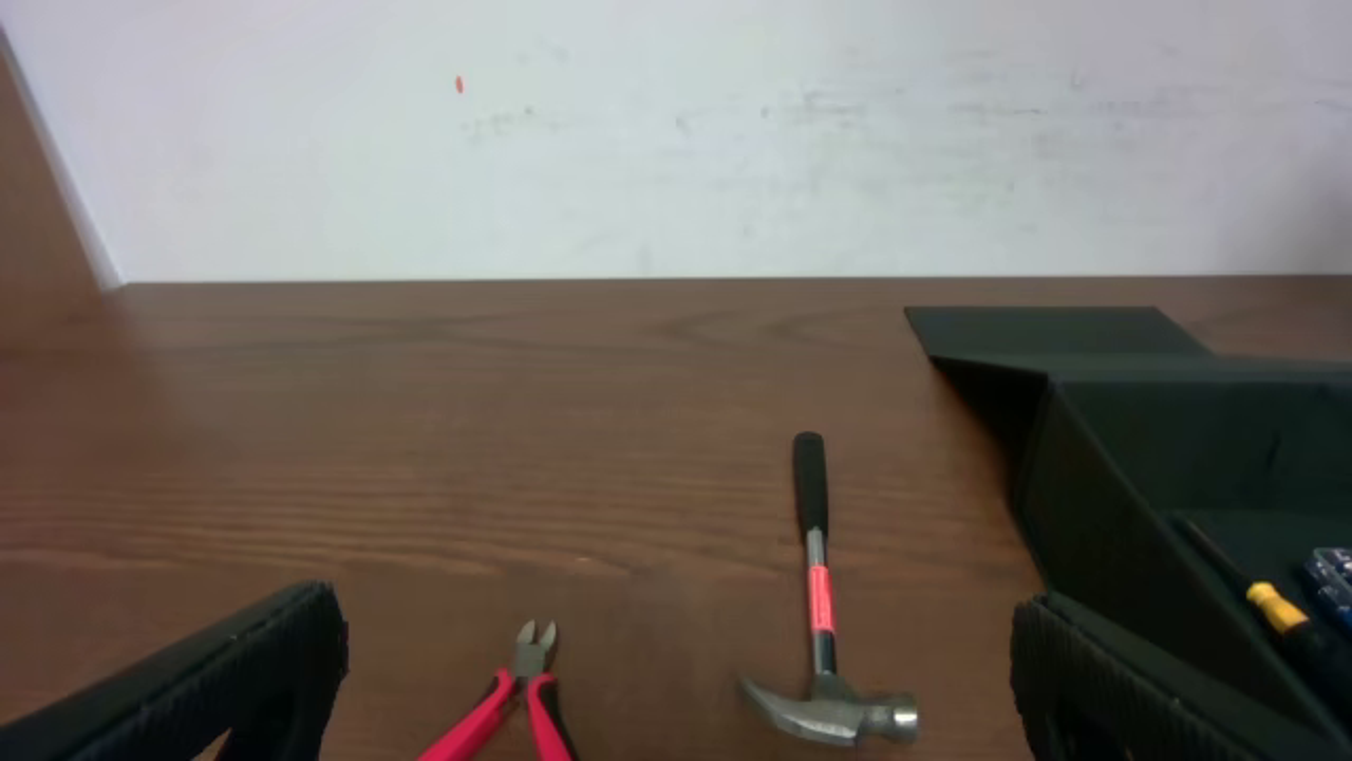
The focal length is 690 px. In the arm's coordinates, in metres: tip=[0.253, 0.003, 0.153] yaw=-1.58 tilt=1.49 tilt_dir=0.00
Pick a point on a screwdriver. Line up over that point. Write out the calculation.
Screwdriver: at (1312, 645)
Spot straight below the gripper: below the image
Offset right in the image ~ 0.239 m
Offset up in the image ~ 0.109 m
Image right, in the arm's axes = (cos(yaw), sin(yaw)) = (cos(-1.58), sin(-1.58)) = (-0.009, -1.000)
Image up, in the arm's axes = (-sin(yaw), cos(yaw)) = (1.000, -0.009)
Move = offset right * image right + offset up * image up = 0.239 * (-0.009, -1.000) + 0.109 * (1.000, -0.009) = (0.107, -0.240) m
Goal = tip + move = (0.253, 0.003) + (0.107, -0.240) = (0.360, -0.237) m
Distance to move = sqrt(0.107**2 + (-0.240)**2) = 0.263 m
Already lined up (within 0.02 m)? 0.263 >= 0.02, so no
